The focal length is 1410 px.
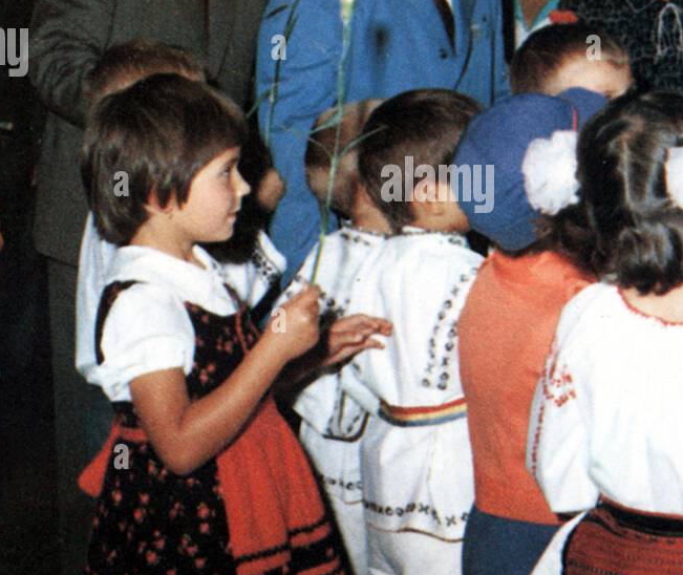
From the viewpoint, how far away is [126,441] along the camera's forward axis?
250 centimetres

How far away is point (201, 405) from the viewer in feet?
7.91

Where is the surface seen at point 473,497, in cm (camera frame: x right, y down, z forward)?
(25, 40, 269)

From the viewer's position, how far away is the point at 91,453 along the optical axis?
3.52m

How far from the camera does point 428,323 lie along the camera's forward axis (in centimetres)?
267

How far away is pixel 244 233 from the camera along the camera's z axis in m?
3.05

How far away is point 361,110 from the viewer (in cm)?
297

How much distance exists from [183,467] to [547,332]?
666 mm

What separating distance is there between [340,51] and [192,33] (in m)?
0.49

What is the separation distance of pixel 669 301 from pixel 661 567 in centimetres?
41

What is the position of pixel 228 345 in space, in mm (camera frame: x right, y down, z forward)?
(-199, 102, 2511)

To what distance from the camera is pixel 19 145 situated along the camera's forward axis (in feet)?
14.4

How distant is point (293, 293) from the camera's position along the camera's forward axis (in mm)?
2767

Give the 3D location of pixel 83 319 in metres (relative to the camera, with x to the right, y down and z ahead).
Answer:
(-0.49, 0.06, 2.74)

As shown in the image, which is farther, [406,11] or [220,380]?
[406,11]

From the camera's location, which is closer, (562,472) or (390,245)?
(562,472)

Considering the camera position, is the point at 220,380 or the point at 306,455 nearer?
the point at 220,380

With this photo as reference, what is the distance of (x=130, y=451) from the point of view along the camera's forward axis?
250cm

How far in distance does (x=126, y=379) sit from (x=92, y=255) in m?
0.46

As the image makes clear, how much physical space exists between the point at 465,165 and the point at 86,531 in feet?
5.31

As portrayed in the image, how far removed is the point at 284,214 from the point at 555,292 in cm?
86
